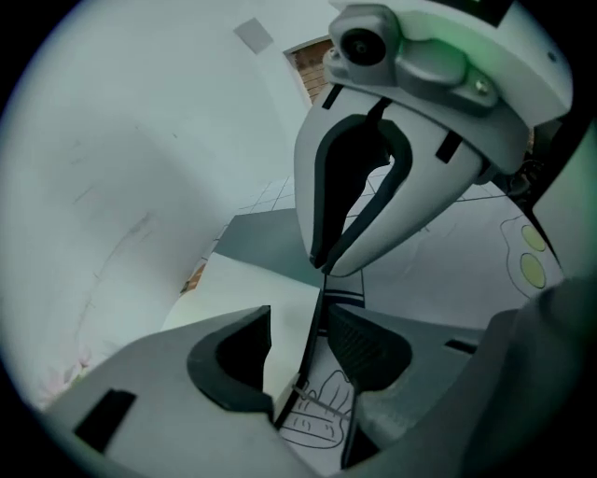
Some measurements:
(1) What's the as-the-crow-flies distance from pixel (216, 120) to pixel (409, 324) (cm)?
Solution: 58.5 centimetres
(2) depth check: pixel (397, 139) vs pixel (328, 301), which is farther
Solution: pixel (328, 301)
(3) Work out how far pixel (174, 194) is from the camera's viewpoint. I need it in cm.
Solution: 23.9 centimetres
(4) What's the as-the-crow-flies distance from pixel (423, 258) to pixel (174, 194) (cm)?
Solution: 43.6 centimetres
